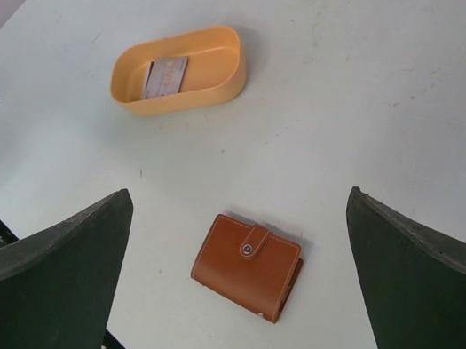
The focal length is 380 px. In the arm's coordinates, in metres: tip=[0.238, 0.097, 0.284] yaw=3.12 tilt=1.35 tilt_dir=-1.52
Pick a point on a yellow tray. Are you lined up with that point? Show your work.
Yellow tray: at (214, 80)
Spot straight below the gripper: (318, 285)
Gap right in the picture ≈ -0.119 m
Gap up in the picture ≈ 0.271 m
Picture right, in the arm's axes = (cos(yaw), sin(yaw)) = (cos(3.12), sin(3.12)) = (-1.000, 0.022)
Picture up, in the arm's axes = (-sin(yaw), cos(yaw)) = (-0.022, -1.000)
Move = gap right × picture right + gap up × picture up = -0.119 × (-1.000, 0.022) + 0.271 × (-0.022, -1.000) = (0.113, -0.274) m
Target = tip + move = (0.238, 0.097) + (0.113, -0.274) = (0.351, -0.177) m
Distance to move = √(0.113² + (-0.274)²) = 0.296 m
Lined up (within 0.02 m)? 0.296 ≥ 0.02, so no
